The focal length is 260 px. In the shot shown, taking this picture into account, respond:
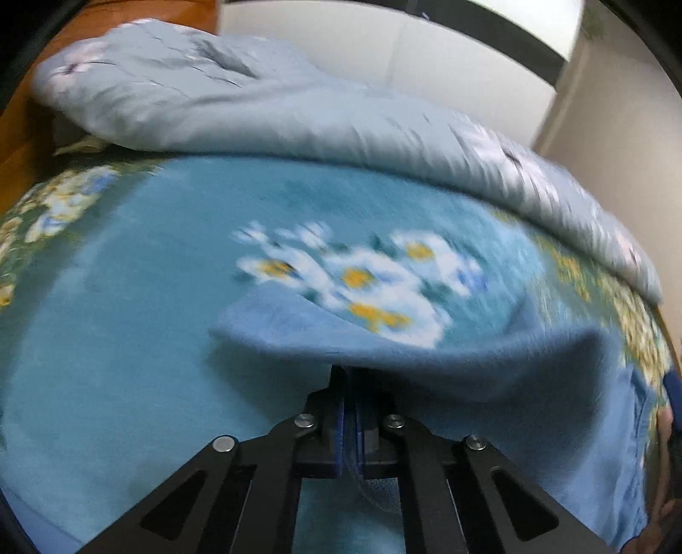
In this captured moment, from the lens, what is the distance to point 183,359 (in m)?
0.139

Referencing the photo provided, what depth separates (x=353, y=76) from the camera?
40.48 inches

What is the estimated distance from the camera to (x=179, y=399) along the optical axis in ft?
0.405

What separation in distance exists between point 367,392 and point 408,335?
9.0 cm

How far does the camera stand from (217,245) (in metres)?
0.201

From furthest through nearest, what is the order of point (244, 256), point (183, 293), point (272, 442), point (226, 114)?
point (226, 114), point (244, 256), point (183, 293), point (272, 442)

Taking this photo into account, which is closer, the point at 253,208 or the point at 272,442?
the point at 272,442

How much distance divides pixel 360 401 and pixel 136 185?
14.44 inches

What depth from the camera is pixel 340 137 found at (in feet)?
0.974

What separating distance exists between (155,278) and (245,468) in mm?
175

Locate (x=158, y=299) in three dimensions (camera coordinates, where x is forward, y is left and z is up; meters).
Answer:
(0.158, 0.138, 0.000)

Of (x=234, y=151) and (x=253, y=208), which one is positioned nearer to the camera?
(x=253, y=208)

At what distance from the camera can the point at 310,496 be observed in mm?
107

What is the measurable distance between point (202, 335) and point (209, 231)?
0.353 ft

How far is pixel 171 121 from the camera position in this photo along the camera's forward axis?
0.835ft

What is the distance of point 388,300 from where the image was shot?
0.651 ft

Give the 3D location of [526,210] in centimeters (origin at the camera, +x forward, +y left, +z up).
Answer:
(34.0, -30.1, 14.9)
